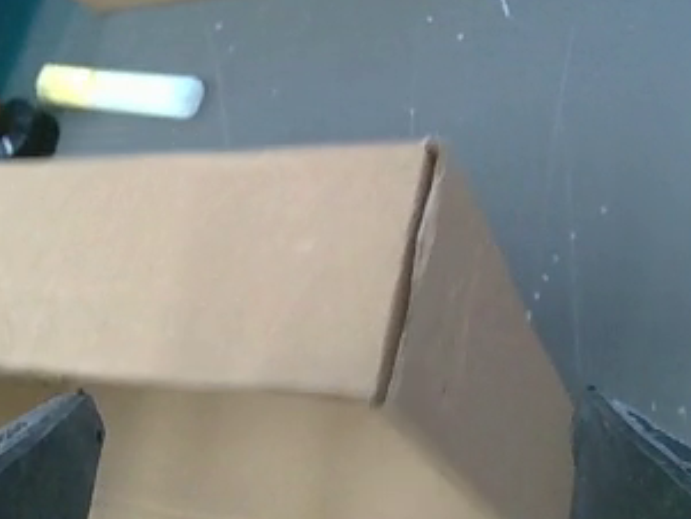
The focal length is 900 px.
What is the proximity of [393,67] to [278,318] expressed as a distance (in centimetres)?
27.0

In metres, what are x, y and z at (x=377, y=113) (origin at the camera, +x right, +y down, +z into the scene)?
(0.015, -0.069, 0.433)

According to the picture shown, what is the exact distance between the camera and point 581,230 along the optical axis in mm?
364

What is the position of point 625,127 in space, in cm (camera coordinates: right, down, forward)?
(11.6, -5.4, 37.2)

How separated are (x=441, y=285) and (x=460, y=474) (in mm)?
52

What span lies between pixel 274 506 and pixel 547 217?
167 mm

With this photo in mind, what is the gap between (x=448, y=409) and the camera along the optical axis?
0.677ft

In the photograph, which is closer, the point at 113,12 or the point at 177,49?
the point at 177,49

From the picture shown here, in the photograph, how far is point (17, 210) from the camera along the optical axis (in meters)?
0.24

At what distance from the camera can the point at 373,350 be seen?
17.9cm

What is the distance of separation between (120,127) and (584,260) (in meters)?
0.28

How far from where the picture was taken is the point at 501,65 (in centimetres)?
41.1

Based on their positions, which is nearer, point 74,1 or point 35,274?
point 35,274

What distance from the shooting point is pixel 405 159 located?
0.20 metres

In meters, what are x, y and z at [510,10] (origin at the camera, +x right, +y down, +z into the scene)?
(0.077, -0.115, 0.420)

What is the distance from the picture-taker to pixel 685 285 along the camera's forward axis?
33.8 centimetres

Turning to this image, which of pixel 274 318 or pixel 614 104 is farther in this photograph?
pixel 614 104

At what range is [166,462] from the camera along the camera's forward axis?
413mm

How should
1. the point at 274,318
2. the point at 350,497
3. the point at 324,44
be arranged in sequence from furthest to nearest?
the point at 324,44, the point at 350,497, the point at 274,318

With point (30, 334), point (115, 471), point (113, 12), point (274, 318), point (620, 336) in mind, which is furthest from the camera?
point (113, 12)

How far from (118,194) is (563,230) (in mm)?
201

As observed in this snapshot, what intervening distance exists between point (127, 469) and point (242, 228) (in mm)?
251

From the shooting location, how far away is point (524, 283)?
367 millimetres
